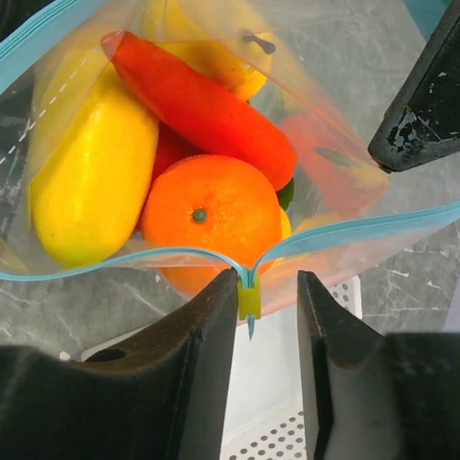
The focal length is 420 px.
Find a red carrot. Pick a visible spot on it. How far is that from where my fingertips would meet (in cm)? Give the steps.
Where the fingertips would meet: pixel (268, 280), depth ~ 14.9 cm
Red carrot: pixel (200, 106), depth ~ 19.7 cm
Forward = object depth - fingertip depth = 19.7 - 14.9 = 4.8 cm
Right of the fingertips ~ -3.4 cm
Down from the fingertips ~ -7.6 cm
Distance = sqrt(forward**2 + right**2 + down**2) = sqrt(4.8**2 + (-3.4)**2 + (-7.6)**2) = 9.6 cm
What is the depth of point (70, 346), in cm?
37.2
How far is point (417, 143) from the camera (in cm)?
13.1
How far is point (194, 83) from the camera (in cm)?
19.3
